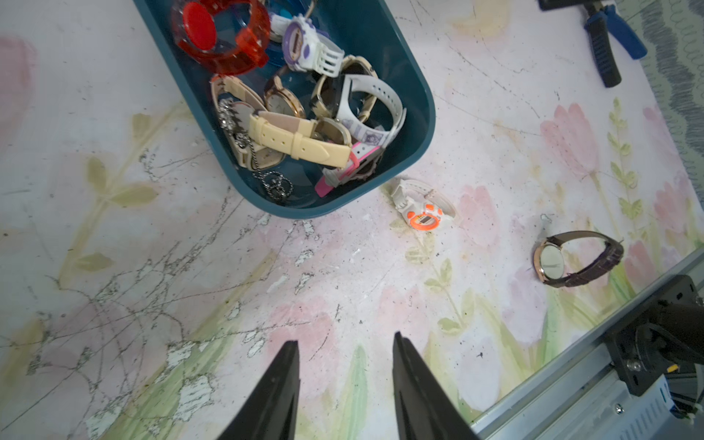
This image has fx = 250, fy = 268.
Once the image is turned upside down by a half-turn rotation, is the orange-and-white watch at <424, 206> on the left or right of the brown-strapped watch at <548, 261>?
right

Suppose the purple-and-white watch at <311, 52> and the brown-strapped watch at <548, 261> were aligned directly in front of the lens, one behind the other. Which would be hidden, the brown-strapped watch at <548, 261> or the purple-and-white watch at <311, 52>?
the brown-strapped watch

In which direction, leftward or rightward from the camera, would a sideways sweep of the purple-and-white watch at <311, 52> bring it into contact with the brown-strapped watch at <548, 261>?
rightward

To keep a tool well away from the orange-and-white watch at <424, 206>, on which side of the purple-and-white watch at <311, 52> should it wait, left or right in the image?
left

